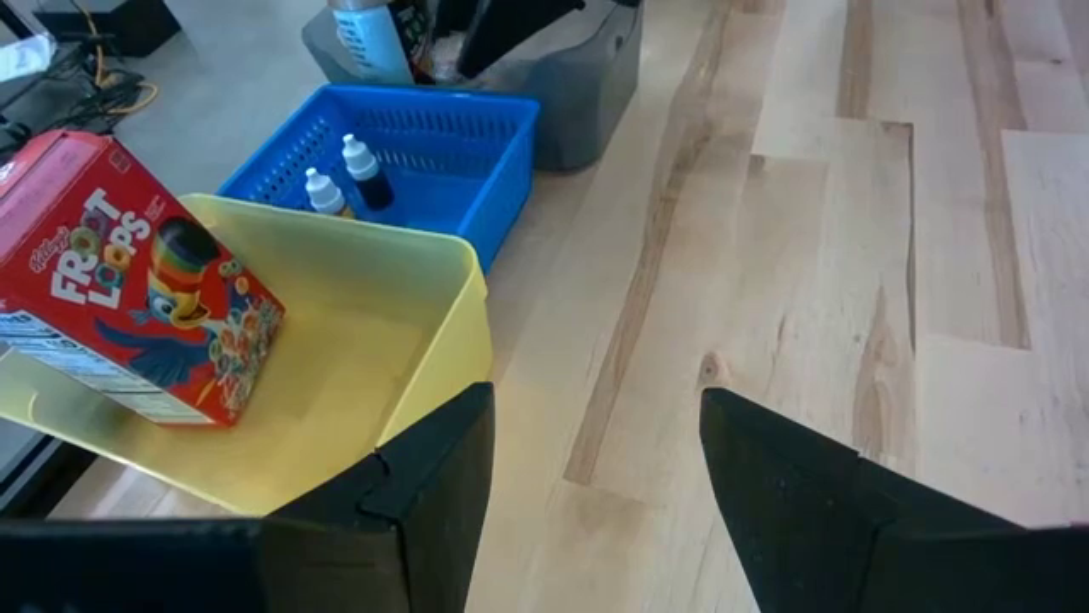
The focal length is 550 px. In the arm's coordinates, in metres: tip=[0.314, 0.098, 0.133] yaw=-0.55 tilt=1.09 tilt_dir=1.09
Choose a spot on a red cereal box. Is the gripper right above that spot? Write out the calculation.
Red cereal box: at (133, 305)
Where the gripper would land: (628, 593)
Error right in the picture ≈ -0.185 m
Error up in the picture ≈ 0.089 m
Picture right, in the arm's axes = (cos(yaw), sin(yaw)) = (cos(-0.55), sin(-0.55)) = (0.853, -0.523)
Picture up, in the arm's axes = (-sin(yaw), cos(yaw)) = (0.523, 0.853)
Move = error right * picture right + error up * picture up = -0.185 * (0.853, -0.523) + 0.089 * (0.523, 0.853) = (-0.111, 0.173) m
Target = tip + move = (0.314, 0.098) + (-0.111, 0.173) = (0.203, 0.271) m
Distance to move = sqrt((-0.111)^2 + 0.173^2) = 0.206 m
Lined up (within 0.02 m)? 0.206 >= 0.02, so no
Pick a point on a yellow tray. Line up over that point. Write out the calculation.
Yellow tray: at (383, 343)
Where the gripper would land: (628, 593)
Error right in the picture ≈ -0.115 m
Error up in the picture ≈ 0.123 m
Picture right, in the arm's axes = (cos(yaw), sin(yaw)) = (cos(-0.55), sin(-0.55)) = (0.853, -0.523)
Picture up, in the arm's axes = (-sin(yaw), cos(yaw)) = (0.523, 0.853)
Move = error right * picture right + error up * picture up = -0.115 * (0.853, -0.523) + 0.123 * (0.523, 0.853) = (-0.034, 0.165) m
Target = tip + move = (0.314, 0.098) + (-0.034, 0.165) = (0.280, 0.263) m
Distance to move = sqrt((-0.034)^2 + 0.165^2) = 0.168 m
Lined up already (within 0.02 m)? 0.168 >= 0.02, so no
